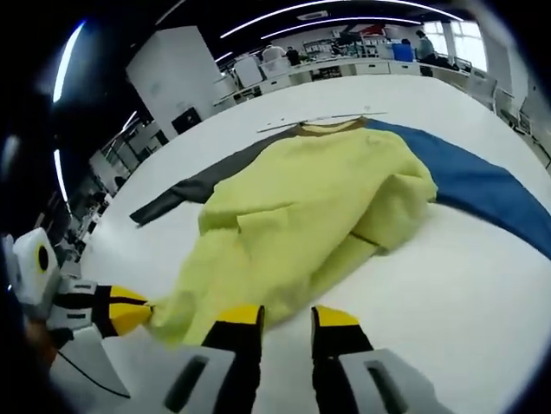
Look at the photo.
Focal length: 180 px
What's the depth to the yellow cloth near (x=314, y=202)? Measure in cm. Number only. 16.0
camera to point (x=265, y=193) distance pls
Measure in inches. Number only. 8.6
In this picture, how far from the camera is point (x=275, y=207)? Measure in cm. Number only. 17.8
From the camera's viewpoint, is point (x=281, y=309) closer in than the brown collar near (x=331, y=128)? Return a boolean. true
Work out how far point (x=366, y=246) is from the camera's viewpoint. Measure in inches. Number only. 5.1
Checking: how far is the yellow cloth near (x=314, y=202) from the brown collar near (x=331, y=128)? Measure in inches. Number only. 7.7
